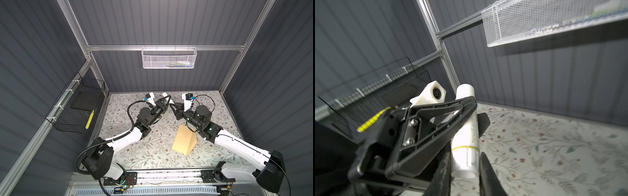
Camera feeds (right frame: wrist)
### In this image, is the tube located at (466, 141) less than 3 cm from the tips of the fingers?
Yes

